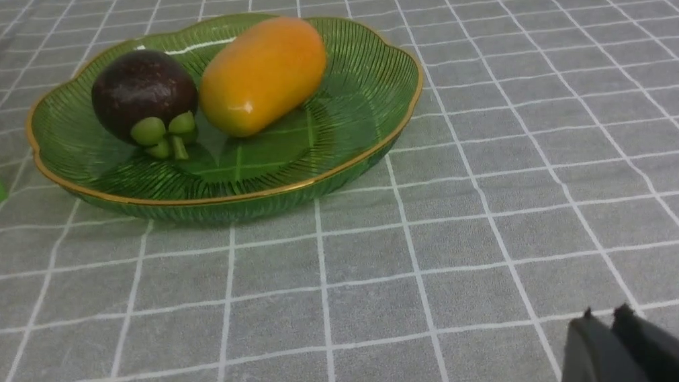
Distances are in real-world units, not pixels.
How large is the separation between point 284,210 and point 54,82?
11.07 inches

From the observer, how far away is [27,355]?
0.29m

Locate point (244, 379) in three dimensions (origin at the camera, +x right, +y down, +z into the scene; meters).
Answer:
(-0.042, 0.083, 0.266)

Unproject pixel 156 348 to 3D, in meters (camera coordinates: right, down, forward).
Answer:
(-0.085, 0.073, 0.285)

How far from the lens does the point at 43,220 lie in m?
0.37

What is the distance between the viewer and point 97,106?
15.30 inches

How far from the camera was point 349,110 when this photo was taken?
445 mm

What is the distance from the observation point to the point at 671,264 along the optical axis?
297 mm

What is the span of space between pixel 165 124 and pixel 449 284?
0.21m

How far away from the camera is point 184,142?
0.41m

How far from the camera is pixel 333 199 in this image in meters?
0.36

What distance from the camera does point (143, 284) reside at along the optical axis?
32.0 centimetres

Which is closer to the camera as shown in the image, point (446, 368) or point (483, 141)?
point (446, 368)

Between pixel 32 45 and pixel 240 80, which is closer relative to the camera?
pixel 240 80

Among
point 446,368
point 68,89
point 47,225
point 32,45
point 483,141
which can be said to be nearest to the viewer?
point 446,368

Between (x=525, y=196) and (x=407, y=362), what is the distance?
0.14 metres

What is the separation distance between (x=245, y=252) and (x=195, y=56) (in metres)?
0.21

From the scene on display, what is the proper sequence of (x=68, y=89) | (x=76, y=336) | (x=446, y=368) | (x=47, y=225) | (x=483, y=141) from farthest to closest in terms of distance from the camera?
(x=68, y=89), (x=483, y=141), (x=47, y=225), (x=76, y=336), (x=446, y=368)

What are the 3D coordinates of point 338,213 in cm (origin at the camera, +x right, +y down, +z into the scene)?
(-0.1, 1.3, 35.1)

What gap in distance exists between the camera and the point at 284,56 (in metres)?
0.41

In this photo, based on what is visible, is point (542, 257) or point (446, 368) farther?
point (542, 257)

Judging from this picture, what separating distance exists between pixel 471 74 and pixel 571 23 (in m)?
0.13

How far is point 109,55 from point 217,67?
116 millimetres
